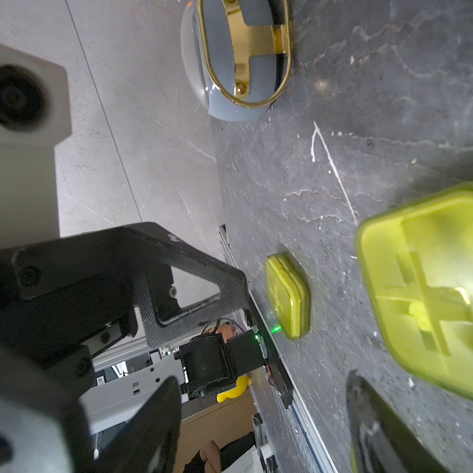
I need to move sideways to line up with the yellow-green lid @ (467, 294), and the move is 6.6 cm right.
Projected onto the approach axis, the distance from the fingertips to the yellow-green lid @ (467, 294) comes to 0.9 cm.
